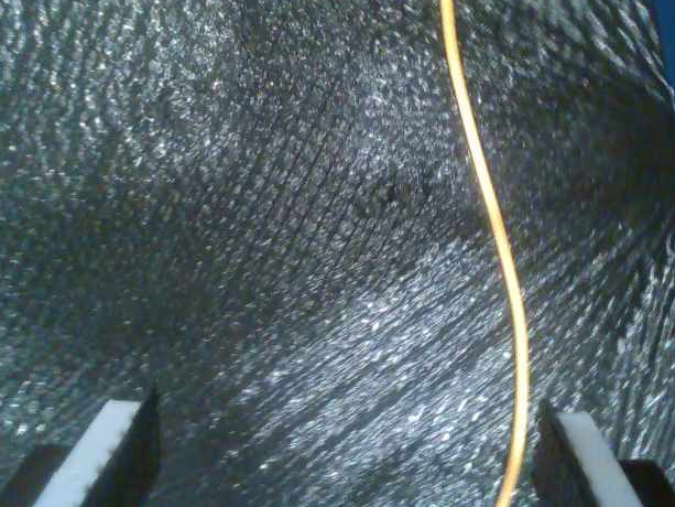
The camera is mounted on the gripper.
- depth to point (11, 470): 36 centimeters
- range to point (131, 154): 34 centimeters
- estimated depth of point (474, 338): 36 centimeters
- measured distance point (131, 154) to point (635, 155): 26 centimeters
